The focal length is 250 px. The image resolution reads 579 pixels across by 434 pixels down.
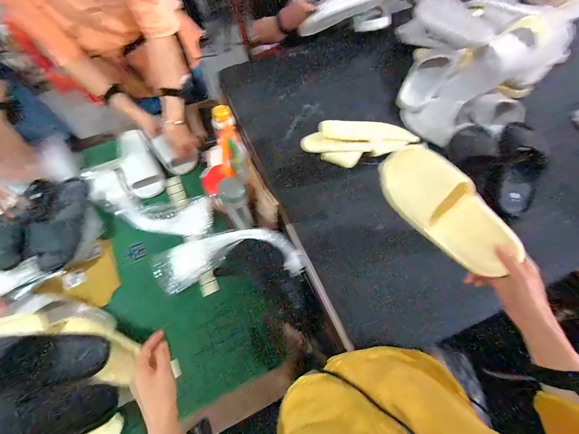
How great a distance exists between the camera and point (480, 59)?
0.691 meters

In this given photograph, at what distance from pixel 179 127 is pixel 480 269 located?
0.815 m

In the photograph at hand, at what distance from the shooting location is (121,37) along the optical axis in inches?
25.70

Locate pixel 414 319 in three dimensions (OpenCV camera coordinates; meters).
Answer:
(0.241, 0.198, 0.491)

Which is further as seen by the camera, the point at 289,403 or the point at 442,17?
the point at 442,17

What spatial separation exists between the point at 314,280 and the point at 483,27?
2.820ft

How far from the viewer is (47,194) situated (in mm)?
724

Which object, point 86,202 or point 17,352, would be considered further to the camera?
point 86,202

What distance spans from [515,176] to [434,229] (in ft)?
1.268

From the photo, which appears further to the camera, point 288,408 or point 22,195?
point 22,195

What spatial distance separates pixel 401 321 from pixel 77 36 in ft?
3.338

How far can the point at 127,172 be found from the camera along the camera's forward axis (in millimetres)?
795

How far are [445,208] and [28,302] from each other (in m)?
0.949

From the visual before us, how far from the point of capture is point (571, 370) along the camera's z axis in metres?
0.331

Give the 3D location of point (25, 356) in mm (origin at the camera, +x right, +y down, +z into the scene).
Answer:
(-535, 284, 516)

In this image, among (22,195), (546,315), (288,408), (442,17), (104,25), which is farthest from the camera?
(442,17)

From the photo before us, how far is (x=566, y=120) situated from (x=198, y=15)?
2168mm

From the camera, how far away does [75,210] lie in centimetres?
72.3

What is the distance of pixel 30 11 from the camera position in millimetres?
591

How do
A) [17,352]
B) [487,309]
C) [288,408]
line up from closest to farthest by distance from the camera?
[487,309], [288,408], [17,352]

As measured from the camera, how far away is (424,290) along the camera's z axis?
1.585 ft

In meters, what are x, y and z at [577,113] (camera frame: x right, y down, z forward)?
(0.886, -0.319, 0.783)

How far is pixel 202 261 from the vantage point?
718 mm
